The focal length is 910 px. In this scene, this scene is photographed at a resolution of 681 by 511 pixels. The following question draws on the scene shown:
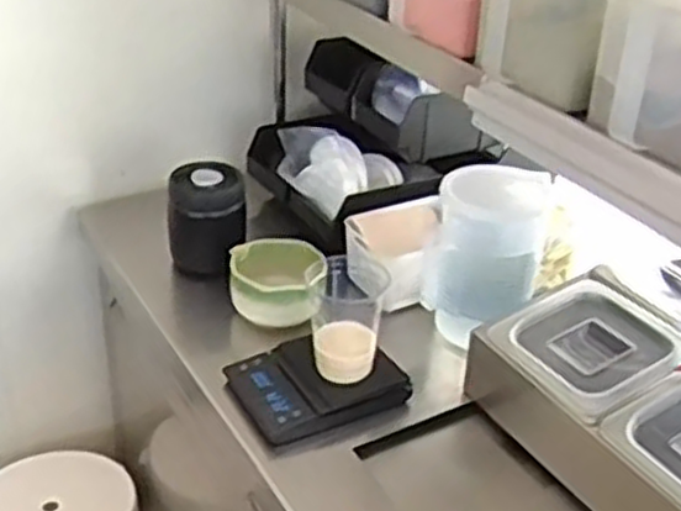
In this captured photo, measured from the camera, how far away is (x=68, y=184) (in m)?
1.338

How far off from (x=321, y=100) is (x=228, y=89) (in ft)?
0.466

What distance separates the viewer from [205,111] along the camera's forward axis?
4.509 feet

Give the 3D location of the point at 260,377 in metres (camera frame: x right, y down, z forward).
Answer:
(-0.089, 0.136, 1.026)

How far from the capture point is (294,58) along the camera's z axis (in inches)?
53.04

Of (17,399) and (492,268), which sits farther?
(17,399)

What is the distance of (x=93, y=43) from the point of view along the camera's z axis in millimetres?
1275

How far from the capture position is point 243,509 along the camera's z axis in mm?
1056

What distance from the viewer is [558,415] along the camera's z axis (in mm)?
907

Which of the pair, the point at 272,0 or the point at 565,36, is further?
the point at 272,0

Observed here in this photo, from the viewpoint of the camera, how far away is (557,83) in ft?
2.828

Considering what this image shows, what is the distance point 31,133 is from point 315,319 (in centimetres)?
55.2

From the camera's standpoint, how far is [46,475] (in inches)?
54.93

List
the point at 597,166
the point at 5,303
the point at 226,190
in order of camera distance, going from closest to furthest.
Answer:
the point at 597,166
the point at 226,190
the point at 5,303

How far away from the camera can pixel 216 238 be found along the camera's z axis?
1.196 meters

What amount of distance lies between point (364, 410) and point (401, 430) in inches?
2.18

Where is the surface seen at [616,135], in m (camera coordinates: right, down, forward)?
(0.240, -0.105, 0.788)

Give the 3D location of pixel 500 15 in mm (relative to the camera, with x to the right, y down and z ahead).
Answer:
(155, -233, 881)

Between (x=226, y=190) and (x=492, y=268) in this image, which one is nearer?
(x=492, y=268)

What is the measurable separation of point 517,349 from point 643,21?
0.377 metres

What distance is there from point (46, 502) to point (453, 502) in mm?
711

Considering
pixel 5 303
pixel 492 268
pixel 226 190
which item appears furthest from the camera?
pixel 5 303

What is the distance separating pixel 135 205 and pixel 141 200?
0.76 inches
